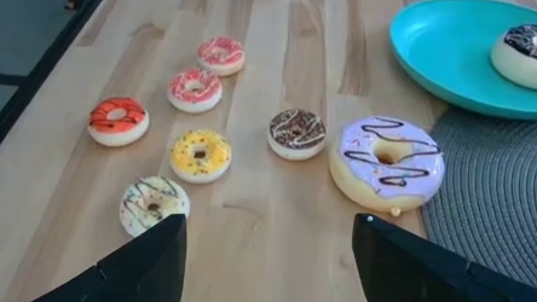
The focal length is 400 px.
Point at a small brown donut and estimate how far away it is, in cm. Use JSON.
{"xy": [298, 133], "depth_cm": 31.7}
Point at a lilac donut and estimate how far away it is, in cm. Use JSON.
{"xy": [388, 163], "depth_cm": 30.5}
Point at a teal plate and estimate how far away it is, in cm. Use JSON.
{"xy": [449, 63], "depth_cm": 40.0}
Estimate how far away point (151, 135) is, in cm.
33.8
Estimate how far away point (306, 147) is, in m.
0.310
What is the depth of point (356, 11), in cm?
47.1
